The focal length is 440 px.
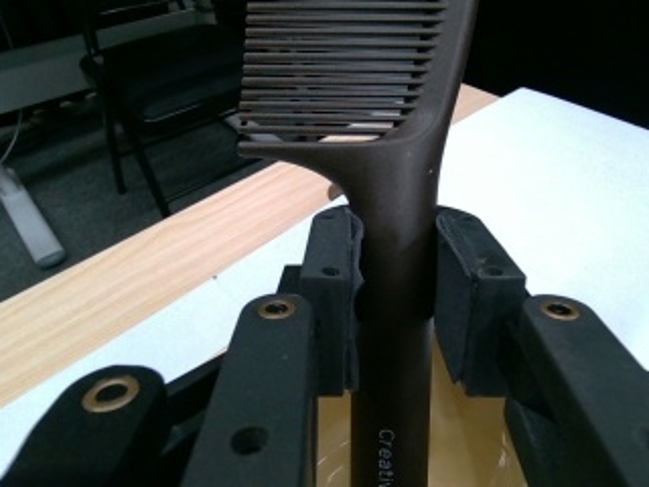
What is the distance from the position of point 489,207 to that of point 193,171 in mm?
1323

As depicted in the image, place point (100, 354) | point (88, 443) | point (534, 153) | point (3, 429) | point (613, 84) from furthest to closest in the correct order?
point (613, 84) > point (534, 153) > point (100, 354) > point (3, 429) > point (88, 443)

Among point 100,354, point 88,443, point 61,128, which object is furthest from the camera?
point 61,128

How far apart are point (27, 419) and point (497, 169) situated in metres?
0.355

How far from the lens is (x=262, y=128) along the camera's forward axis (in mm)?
104

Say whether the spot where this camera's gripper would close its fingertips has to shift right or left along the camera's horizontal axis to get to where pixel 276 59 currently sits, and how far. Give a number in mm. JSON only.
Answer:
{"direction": "left", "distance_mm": 31}

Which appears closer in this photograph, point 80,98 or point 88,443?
point 88,443

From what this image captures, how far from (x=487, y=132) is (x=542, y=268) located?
0.177 meters

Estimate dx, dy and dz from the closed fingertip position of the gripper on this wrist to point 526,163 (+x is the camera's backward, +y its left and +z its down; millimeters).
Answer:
(-259, -156, -72)

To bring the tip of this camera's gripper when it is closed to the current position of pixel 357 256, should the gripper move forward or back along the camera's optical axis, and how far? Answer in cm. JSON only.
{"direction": "back", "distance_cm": 1.8}

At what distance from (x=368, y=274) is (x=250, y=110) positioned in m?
0.047

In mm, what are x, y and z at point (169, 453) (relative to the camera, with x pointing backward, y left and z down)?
(-65, 22, 30)

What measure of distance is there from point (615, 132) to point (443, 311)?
1.379ft

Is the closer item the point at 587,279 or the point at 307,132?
the point at 307,132

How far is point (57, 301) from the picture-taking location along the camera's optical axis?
0.306m

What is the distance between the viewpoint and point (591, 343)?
0.203 ft

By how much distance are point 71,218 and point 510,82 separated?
133.7cm

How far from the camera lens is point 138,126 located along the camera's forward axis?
0.967 m

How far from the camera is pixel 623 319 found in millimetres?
248

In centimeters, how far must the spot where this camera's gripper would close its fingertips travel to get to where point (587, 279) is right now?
22.3

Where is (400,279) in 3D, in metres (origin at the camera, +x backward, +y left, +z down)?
(-0.099, -0.017, 0.008)

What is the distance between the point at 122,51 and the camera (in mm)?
1156

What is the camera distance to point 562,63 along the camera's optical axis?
1048 mm

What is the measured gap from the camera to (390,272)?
99 millimetres

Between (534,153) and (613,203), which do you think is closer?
(613,203)

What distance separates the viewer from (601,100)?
3.294ft

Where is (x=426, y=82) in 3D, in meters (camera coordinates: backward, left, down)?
(-0.097, -0.023, -0.036)
